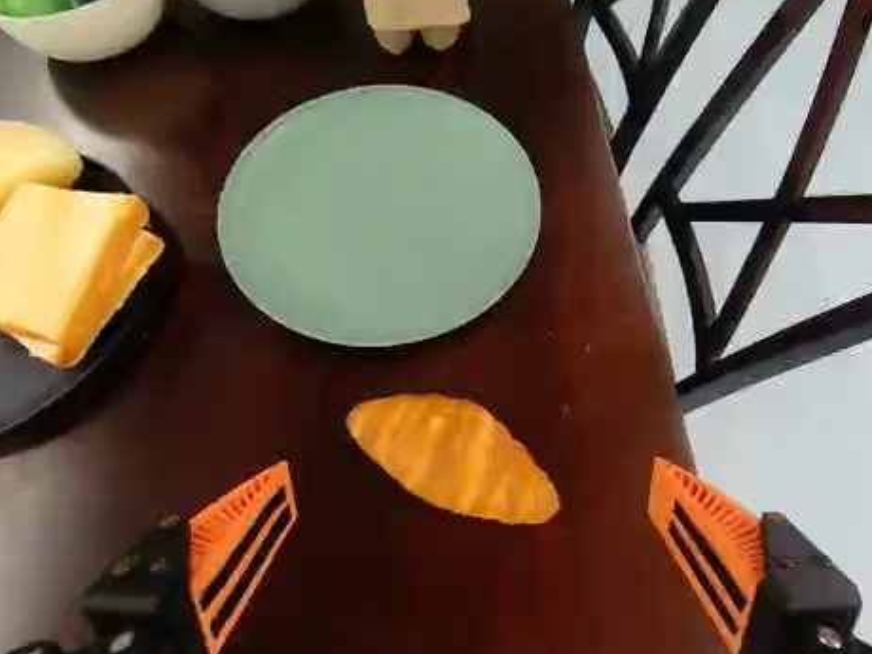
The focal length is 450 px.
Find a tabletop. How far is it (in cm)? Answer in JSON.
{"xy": [417, 637], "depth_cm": 26.7}
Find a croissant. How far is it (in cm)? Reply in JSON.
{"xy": [455, 457], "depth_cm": 26.3}
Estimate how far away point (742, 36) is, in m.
1.576
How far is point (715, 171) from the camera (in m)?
1.352
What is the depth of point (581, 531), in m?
0.290
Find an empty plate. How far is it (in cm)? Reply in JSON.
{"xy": [380, 217], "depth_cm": 37.0}
